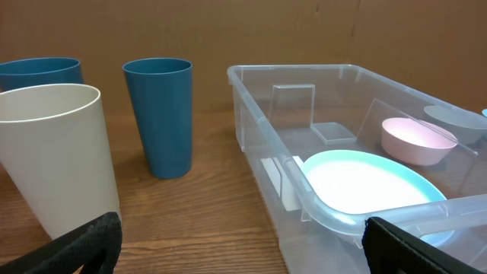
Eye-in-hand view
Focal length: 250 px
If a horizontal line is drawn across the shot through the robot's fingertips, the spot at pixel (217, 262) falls below it.
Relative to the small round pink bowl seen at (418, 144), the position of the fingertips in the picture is lower.
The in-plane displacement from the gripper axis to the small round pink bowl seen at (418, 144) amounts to 10.0 inches right and 3.7 inches down.
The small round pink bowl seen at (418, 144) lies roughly 14.4 inches from the fingertips.
